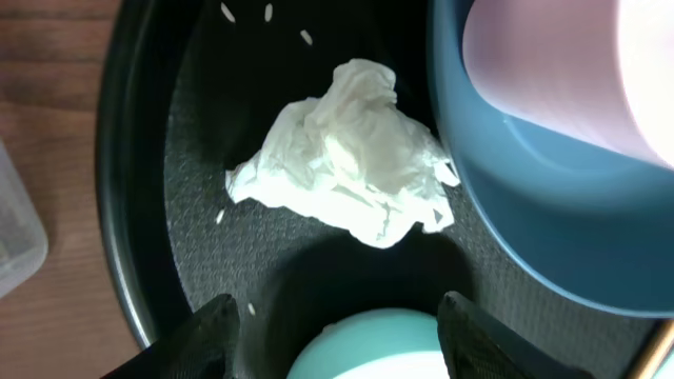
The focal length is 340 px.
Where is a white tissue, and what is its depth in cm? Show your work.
Location: (348, 166)
Endpoints: (292, 103), (384, 248)
Span in pixels = sqrt((384 - 292)^2 + (248 - 103)^2) = 172 px
True span ≈ 6.6 cm
Distance = focal length * true span / span in pixels = 340 * 6.6 / 172 = 13.0 cm
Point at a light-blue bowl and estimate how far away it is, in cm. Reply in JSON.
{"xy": [574, 203], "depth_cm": 15.8}
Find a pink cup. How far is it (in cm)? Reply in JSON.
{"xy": [570, 58], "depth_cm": 7.0}
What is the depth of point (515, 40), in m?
0.09
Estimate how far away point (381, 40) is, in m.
0.13
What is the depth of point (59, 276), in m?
0.14
